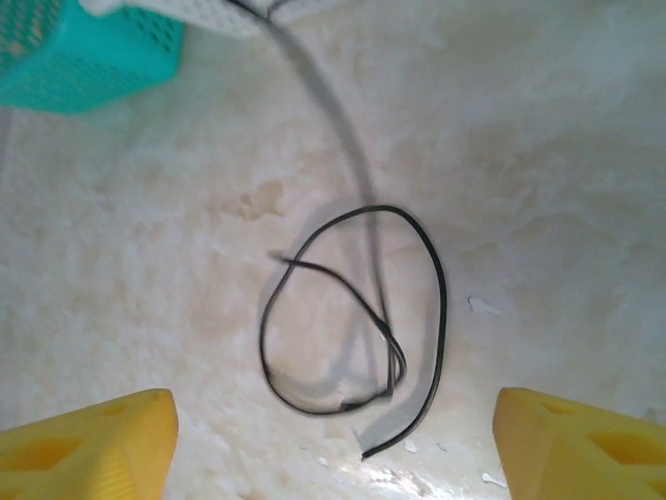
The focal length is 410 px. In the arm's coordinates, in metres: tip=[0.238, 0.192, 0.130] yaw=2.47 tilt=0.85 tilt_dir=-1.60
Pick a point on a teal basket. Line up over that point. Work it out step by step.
Teal basket: pixel (68, 59)
Spot straight below the gripper: (479, 369)
Offset right in the image ≈ -0.244 m
Offset up in the image ≈ 0.209 m
Image right, in the arm's axes = (cos(yaw), sin(yaw)) = (cos(2.47), sin(2.47)) = (-0.783, 0.622)
Image up, in the arm's axes = (-sin(yaw), cos(yaw)) = (-0.622, -0.783)
Move = offset right × image right + offset up × image up = -0.244 × (-0.783, 0.622) + 0.209 × (-0.622, -0.783) = (0.061, -0.315) m
New position = tip + move = (0.238, 0.192) + (0.061, -0.315) = (0.299, -0.123) m
Length of the move = √(0.061² + (-0.315)²) = 0.321 m
Already lined up (within 0.02 m)? 0.321 ≥ 0.02, so no
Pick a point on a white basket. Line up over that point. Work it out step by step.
White basket: pixel (213, 15)
Spot straight below the gripper: (479, 369)
Offset right in the image ≈ -0.139 m
Offset up in the image ≈ 0.222 m
Image right, in the arm's axes = (cos(yaw), sin(yaw)) = (cos(2.47), sin(2.47)) = (-0.783, 0.622)
Image up, in the arm's axes = (-sin(yaw), cos(yaw)) = (-0.622, -0.783)
Move = offset right × image right + offset up × image up = -0.139 × (-0.783, 0.622) + 0.222 × (-0.622, -0.783) = (-0.029, -0.260) m
New position = tip + move = (0.238, 0.192) + (-0.029, -0.260) = (0.209, -0.068) m
Length of the move = √((-0.029)² + (-0.260)²) = 0.262 m
Already lined up (within 0.02 m)? 0.262 ≥ 0.02, so no
